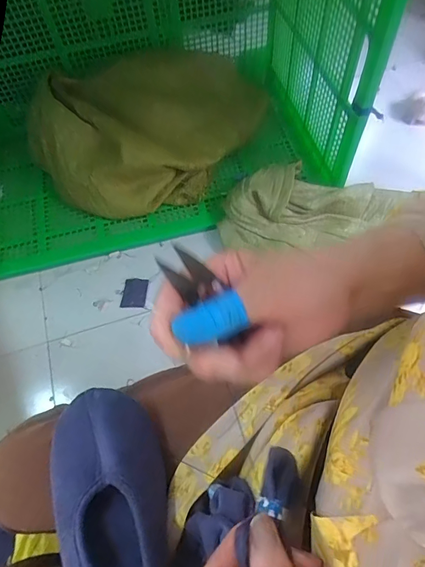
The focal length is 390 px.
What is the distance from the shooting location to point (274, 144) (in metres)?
1.188

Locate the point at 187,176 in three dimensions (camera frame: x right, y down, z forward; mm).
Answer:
(-66, -284, 1044)

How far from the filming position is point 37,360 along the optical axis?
3.050ft

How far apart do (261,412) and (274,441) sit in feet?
0.110

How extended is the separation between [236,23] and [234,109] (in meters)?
0.248

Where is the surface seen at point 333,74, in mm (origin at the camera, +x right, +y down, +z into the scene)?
(285, -490, 923)

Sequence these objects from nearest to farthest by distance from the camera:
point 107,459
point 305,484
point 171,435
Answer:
point 305,484, point 107,459, point 171,435

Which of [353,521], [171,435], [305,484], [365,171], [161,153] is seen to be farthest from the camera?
[365,171]

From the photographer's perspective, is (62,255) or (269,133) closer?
(62,255)

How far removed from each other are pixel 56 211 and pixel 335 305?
1.037m

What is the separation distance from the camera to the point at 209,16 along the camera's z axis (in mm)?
1096

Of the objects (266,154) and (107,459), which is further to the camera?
(266,154)

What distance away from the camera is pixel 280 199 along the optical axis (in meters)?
1.004

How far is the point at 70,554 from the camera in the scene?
306mm

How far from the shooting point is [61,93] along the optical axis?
1.031 metres

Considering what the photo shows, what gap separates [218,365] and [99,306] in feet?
2.721

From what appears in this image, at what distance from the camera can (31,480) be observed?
39.5 cm

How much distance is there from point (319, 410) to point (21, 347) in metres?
0.831

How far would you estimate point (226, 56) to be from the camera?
1230 mm

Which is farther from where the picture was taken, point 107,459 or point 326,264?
point 107,459

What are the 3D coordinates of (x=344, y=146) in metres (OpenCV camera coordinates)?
(0.323, -0.336, 0.966)

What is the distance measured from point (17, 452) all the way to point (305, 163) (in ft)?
3.437

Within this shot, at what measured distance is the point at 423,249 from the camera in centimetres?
26.6
